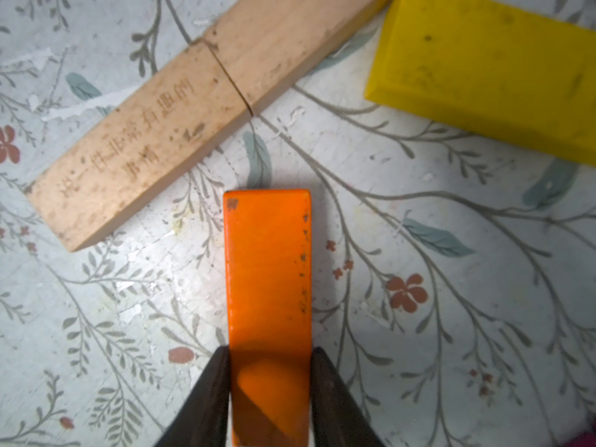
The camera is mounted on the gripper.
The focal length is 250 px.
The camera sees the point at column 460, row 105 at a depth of 81 mm.
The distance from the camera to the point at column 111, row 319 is 97 mm.
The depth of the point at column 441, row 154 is 97 mm.
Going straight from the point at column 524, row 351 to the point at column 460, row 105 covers 96 mm.
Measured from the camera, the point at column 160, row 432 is 106 mm away.
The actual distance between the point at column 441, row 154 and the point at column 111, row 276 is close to 134 mm.
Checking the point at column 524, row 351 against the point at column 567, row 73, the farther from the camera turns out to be the point at column 524, row 351.
